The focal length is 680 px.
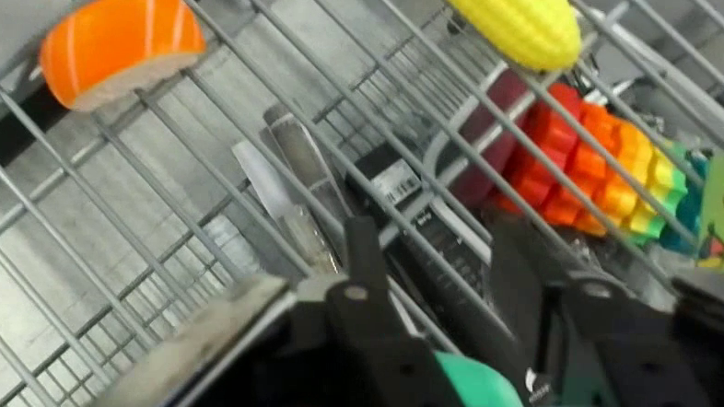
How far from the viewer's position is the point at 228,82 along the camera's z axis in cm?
97.9

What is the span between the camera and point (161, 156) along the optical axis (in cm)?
95.9

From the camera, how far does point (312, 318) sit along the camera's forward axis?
4.97 inches

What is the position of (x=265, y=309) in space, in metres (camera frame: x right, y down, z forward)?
(-0.018, 0.019, 0.123)

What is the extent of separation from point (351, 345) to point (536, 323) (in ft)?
0.171

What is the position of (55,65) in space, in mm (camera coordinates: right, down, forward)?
(-107, -48, 231)

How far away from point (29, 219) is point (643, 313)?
0.972 m

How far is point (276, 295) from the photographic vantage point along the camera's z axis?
129 mm

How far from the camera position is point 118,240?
0.948 meters

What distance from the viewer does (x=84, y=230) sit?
94.5 centimetres

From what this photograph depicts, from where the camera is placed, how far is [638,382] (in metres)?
0.098

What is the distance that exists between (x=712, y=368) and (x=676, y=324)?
3.0 centimetres

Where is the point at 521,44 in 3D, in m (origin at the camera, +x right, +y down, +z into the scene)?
(0.059, -0.059, 0.252)

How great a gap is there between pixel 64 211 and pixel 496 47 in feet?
2.751

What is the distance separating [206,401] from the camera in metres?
0.109

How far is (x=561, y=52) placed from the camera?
25.4 centimetres
